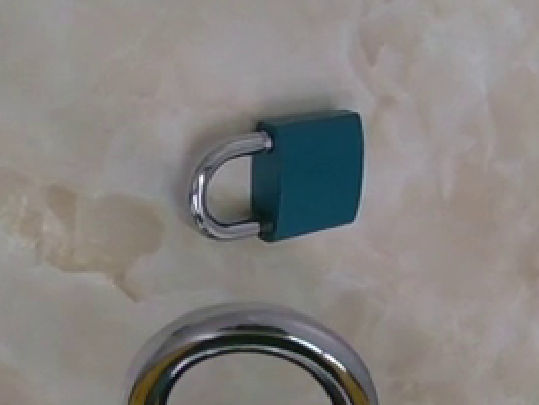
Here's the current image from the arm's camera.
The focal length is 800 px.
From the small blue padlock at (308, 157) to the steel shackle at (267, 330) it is 0.163 m.
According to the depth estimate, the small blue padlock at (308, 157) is 0.243 m from the camera.
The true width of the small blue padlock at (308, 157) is 0.036 m.
